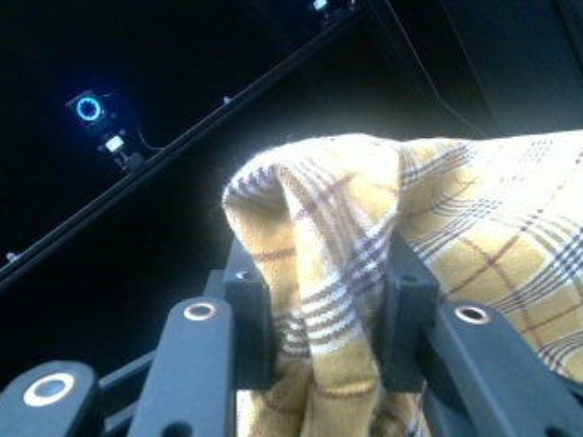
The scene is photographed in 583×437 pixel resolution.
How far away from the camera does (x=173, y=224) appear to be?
3.536 ft

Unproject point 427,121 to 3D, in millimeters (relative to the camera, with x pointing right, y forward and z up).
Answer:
(527, 1568, 381)

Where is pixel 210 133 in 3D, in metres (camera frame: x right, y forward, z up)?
(-0.232, 1.121, 0.242)

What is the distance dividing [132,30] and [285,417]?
1.135 meters

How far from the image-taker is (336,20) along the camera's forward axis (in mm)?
1312

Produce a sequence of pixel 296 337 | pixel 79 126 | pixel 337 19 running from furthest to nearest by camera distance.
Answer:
pixel 337 19
pixel 79 126
pixel 296 337

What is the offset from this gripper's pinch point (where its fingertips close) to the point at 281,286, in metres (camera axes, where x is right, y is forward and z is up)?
(-0.006, -0.033, -0.007)

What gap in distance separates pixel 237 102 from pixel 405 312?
3.690 feet

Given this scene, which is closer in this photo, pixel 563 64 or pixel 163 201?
pixel 163 201

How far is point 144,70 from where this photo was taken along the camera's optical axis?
3.352 feet

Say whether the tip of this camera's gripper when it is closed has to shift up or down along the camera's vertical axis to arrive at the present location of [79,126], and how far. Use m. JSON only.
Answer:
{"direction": "up", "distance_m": 0.234}

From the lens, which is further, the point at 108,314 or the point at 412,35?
the point at 412,35

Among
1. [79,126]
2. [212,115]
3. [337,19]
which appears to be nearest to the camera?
[79,126]

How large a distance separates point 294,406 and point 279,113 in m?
1.244

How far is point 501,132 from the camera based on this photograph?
1.512m

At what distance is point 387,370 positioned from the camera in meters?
0.080

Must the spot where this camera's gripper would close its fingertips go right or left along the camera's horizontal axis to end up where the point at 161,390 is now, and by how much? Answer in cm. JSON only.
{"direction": "left", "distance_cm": 2.1}

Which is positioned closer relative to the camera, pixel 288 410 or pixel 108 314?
pixel 288 410

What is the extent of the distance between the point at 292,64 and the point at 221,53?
22.3 centimetres

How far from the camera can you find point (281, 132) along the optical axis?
1282 mm

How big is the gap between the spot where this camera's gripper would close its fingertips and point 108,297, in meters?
1.018

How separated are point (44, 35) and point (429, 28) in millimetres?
1191

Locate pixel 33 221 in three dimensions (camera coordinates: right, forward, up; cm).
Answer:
(-61.4, 91.0, -0.6)

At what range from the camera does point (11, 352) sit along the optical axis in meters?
0.883

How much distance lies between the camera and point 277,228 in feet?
0.268

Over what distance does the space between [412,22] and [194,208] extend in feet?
3.302

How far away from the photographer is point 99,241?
97.0 cm
